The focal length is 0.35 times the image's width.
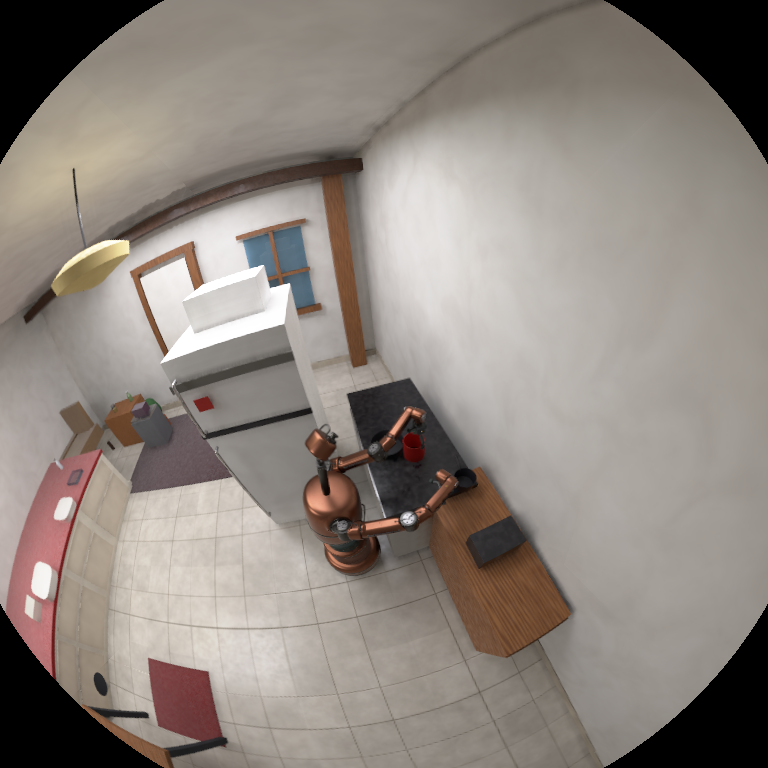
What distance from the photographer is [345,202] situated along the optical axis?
3.39 meters

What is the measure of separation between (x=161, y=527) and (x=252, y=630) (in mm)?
1909

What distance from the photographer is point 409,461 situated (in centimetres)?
194.3

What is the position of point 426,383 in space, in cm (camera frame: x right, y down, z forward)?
(44.1, -0.5, 274.4)

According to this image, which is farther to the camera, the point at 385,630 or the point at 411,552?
the point at 411,552

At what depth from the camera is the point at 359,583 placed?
1.95 m

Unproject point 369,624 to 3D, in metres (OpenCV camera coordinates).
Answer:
(-0.124, 2.050, 1.619)

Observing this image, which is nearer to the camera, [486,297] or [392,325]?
[486,297]

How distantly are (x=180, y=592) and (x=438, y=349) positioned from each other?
375.0 cm

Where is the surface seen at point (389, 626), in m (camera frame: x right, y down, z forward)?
(0.046, 2.049, 1.595)

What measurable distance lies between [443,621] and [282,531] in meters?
1.83

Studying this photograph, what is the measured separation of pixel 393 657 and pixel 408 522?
148.8 cm

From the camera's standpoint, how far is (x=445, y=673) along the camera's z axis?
1177mm

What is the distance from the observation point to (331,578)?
1.99 metres

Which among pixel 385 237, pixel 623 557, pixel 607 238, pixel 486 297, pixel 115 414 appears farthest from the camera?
pixel 115 414

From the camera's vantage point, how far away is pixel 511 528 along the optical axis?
130.6 centimetres

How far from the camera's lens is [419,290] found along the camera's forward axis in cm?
227.2

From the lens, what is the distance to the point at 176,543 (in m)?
2.13

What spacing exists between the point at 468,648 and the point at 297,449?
2228 millimetres

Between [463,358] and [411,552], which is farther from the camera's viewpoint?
[411,552]

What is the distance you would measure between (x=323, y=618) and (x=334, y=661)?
436 millimetres

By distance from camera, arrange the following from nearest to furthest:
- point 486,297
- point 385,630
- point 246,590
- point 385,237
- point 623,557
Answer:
point 623,557
point 486,297
point 385,630
point 246,590
point 385,237

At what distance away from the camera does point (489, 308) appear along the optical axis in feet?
4.49
